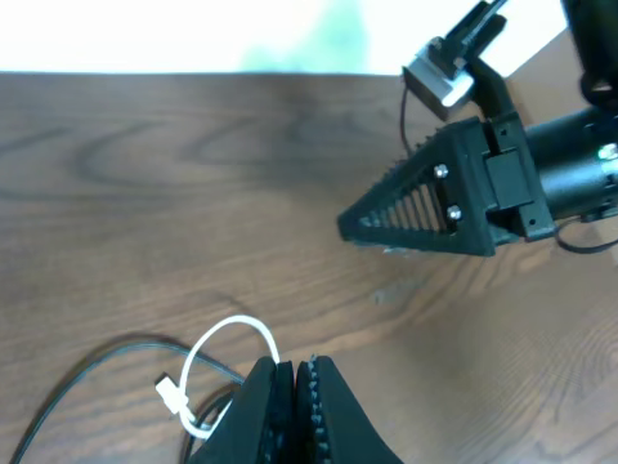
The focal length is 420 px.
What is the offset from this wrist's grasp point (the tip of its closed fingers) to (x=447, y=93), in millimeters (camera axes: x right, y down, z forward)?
(83, -113, 146)

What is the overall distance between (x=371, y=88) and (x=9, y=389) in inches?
21.81

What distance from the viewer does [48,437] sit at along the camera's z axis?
0.936ft

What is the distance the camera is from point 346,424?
0.064 metres

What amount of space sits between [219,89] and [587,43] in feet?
1.196

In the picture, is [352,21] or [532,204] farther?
[352,21]

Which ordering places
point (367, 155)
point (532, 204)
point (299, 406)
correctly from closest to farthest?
point (299, 406)
point (532, 204)
point (367, 155)

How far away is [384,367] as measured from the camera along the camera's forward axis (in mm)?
439

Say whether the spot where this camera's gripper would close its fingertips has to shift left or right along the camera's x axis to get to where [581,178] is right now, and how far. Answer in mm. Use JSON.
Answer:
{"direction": "right", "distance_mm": 142}

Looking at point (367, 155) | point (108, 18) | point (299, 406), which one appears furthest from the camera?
point (367, 155)

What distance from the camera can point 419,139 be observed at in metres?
0.624

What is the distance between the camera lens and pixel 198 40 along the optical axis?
43.3cm

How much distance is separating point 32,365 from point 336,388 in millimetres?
311

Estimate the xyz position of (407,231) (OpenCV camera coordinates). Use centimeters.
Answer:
(5.1, 0.0, 21.8)

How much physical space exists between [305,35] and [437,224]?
1.173ft

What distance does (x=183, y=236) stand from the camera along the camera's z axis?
39.2cm

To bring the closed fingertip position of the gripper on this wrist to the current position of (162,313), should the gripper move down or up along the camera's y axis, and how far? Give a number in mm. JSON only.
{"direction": "down", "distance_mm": 36}

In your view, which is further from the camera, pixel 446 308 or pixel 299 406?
pixel 446 308

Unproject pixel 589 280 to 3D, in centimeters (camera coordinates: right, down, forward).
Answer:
(45.4, 7.8, 68.7)

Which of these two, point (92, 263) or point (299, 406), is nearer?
point (299, 406)

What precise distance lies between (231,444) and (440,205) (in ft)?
0.600

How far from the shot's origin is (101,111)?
0.401 metres

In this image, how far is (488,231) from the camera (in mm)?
197

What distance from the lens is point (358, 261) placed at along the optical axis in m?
0.479

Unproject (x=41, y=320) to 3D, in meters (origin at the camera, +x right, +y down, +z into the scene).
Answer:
(-0.204, 0.067, 0.311)

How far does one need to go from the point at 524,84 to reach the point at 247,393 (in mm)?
915

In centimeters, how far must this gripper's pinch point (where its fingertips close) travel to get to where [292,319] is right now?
32.1
